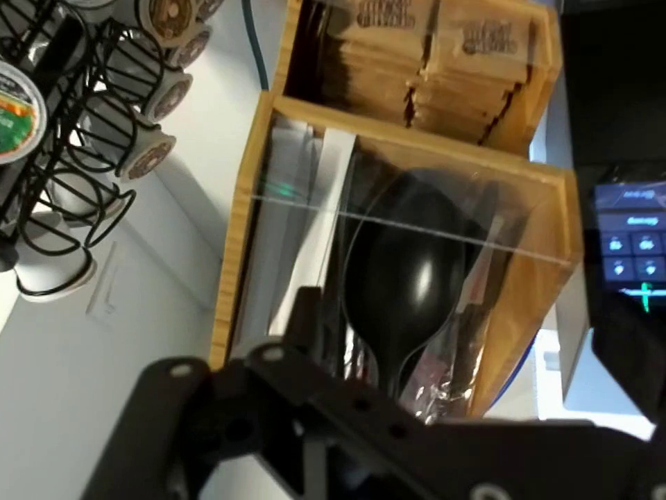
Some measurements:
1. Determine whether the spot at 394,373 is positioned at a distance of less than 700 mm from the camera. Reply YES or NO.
YES
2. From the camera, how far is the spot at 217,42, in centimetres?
56.6 cm
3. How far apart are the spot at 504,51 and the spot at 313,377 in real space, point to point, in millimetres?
303 mm
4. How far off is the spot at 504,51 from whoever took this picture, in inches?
13.1 in
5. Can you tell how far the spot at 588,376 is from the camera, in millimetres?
377 mm
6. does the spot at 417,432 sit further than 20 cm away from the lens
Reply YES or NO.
NO
